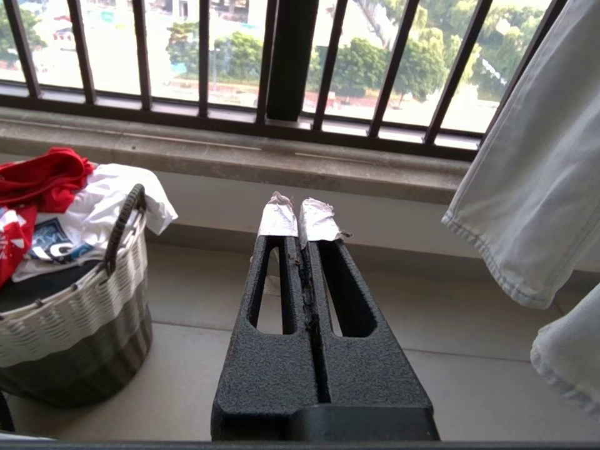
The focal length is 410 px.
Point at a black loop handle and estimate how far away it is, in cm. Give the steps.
Location: (136, 199)
Opposite edges: (104, 265), (143, 187)
Size in pixels = √((143 - 104)² + (265 - 187)²) = 87 px
Real size ≈ 12.4 cm
Distance from the camera = focal length · real size / size in pixels = 410 · 12.4 / 87 = 58.4 cm
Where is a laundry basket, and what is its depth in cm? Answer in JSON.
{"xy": [58, 350], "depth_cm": 57.4}
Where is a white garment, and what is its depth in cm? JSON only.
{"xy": [567, 160], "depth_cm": 40.8}
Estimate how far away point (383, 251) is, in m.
1.022
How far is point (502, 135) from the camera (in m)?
0.502
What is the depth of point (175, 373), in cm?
81.5
